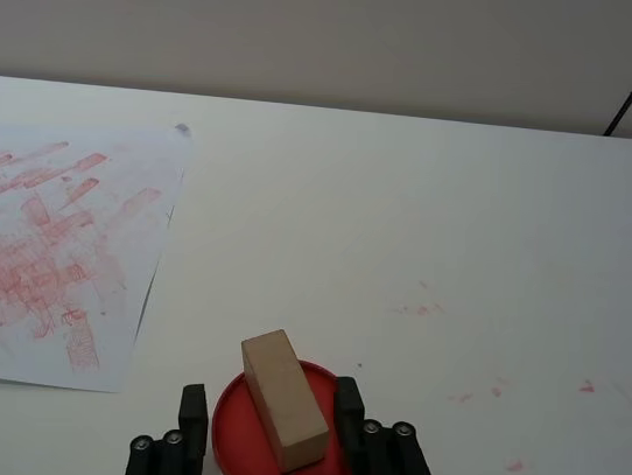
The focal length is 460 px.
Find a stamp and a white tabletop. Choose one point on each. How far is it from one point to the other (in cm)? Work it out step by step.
Stamp: pixel (283, 391), depth ≈ 16.7 cm
White tabletop: pixel (447, 232), depth ≈ 27.0 cm
Difference in the image plane ≈ 12.3 cm
Depth difference = 27.0 - 16.7 = 10.3 cm
Straight-line distance = √(difference in the image plane² + depth difference²) = √(12.3² + 10.3²) = 16.0 cm
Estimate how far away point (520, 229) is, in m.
0.271
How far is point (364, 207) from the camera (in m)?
0.282
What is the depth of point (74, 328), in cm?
23.4
